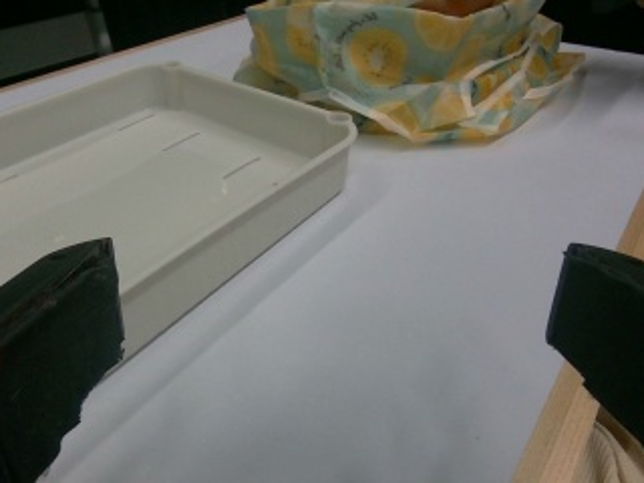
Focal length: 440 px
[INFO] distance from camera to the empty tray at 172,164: 11.7 inches
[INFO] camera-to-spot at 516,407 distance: 6.8 inches
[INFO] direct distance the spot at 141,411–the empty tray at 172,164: 7.2 inches
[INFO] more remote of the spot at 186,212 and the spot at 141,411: The spot at 186,212
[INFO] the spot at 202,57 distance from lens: 18.5 inches
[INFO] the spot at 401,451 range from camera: 6.2 inches
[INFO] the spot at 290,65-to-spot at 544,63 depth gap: 2.9 inches
